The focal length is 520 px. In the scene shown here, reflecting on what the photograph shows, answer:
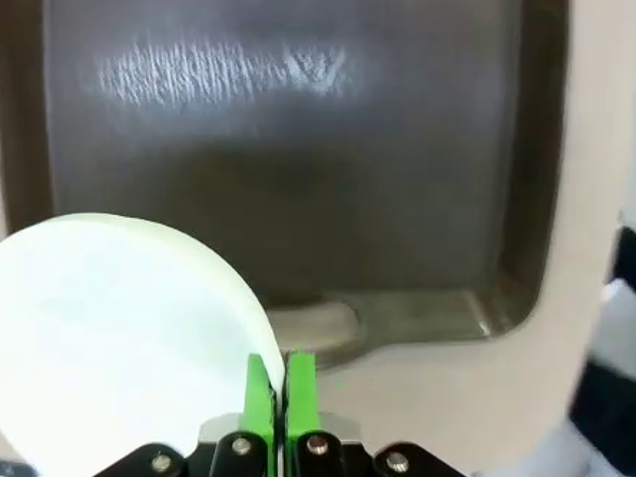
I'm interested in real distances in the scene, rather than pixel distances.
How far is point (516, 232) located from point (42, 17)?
280mm

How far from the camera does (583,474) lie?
1651 mm

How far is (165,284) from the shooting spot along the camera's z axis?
0.435ft

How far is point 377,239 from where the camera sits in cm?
28.1

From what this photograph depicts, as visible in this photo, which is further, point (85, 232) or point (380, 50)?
point (380, 50)

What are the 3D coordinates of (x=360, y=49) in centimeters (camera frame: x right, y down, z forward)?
(2.2, -9.3, 24.5)

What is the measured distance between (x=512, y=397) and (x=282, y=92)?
0.254 meters

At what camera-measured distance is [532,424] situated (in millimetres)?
349

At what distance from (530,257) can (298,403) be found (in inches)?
7.97

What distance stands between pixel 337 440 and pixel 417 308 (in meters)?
0.191

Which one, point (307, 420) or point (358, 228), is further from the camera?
point (358, 228)

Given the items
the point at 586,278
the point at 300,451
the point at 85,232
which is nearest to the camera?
the point at 300,451

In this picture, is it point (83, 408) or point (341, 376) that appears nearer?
point (83, 408)

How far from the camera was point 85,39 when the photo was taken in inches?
9.01

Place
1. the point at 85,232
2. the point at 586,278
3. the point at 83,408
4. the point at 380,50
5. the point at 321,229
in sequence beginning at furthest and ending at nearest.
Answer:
1. the point at 586,278
2. the point at 321,229
3. the point at 380,50
4. the point at 83,408
5. the point at 85,232

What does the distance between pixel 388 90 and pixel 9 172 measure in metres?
0.196

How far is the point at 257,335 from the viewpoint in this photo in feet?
0.433

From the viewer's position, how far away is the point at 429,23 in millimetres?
244

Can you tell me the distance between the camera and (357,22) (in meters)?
0.241

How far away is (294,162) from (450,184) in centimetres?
8.5

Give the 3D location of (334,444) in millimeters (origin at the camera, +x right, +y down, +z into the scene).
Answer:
(4, 44, 106)

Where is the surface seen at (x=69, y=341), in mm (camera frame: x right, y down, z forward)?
(-75, 32, 144)

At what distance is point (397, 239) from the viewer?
28.2cm
